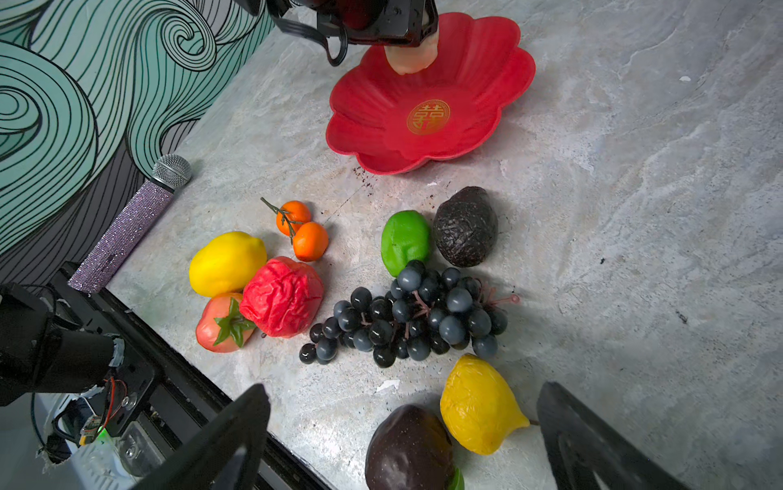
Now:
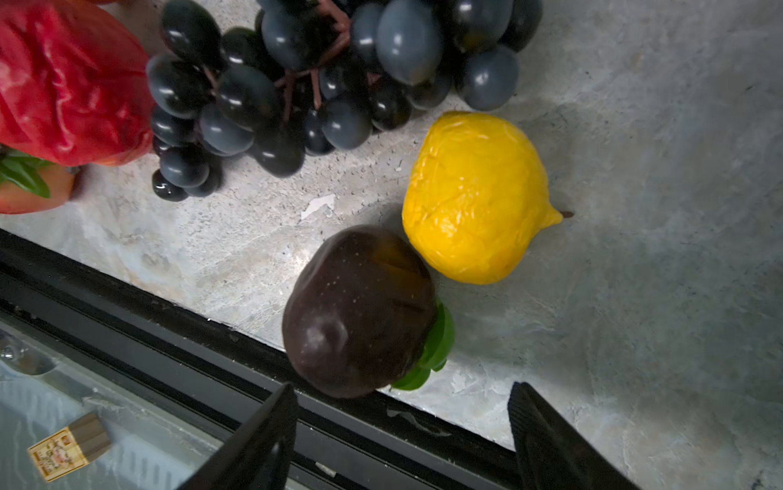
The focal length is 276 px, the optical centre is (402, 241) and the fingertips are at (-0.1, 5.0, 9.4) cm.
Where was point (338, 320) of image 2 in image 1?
[403, 453]
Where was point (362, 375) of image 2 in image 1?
out of view
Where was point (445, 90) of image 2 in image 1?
[466, 344]
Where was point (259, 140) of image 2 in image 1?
[377, 348]
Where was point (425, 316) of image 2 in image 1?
[446, 470]
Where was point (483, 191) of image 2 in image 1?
[478, 398]
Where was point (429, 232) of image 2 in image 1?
[453, 414]
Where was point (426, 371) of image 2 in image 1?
out of view
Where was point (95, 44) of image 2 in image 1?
[310, 287]
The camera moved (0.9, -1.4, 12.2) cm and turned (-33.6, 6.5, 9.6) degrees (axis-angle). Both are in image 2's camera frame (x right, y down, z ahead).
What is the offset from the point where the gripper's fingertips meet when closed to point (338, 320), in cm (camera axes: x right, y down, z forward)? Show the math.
Same point in image 1: (403, 453)
Lens distortion: small, but non-square pixels can throw off triangulation
Depth by eye ≈ 8.5 cm
Right of the camera = (x - centre x) × depth / focal length = (338 - 402) × 8.5 / 276 = -2.0 cm
Down from the camera = (y - centre y) × depth / focal length = (320 - 241) × 8.5 / 276 = 2.4 cm
From the fingertips = (right, down, depth) - fingertips = (-2.0, 2.4, 8.5) - (-0.1, 5.0, 9.4) = (-1.9, -2.6, -0.9) cm
If I closed now, would that point be between the fingertips? no
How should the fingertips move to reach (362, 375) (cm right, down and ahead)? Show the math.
Same point in image 1: out of view, so can't triangulate
Depth by eye ≈ 9.0 cm
Right of the camera ≈ -1.3 cm
Down from the camera ≈ 4.1 cm
From the fingertips = (right, down, depth) - fingertips = (-1.3, 4.1, 9.0) - (-0.1, 5.0, 9.4) = (-1.2, -0.9, -0.4) cm
If I closed now, would that point be between the fingertips? maybe
